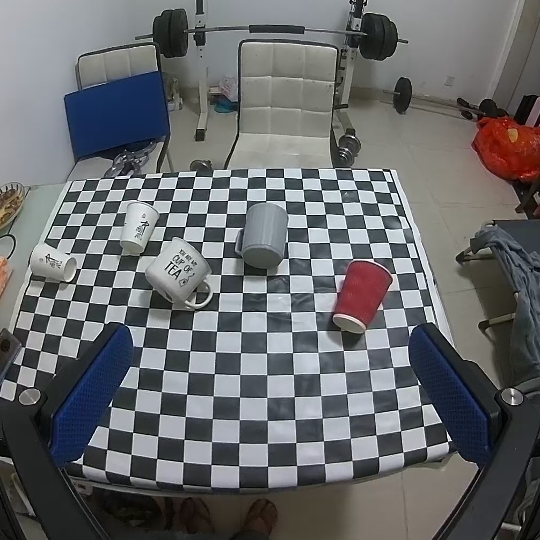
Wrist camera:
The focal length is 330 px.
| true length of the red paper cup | 13 cm |
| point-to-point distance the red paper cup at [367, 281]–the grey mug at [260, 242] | 20 cm |
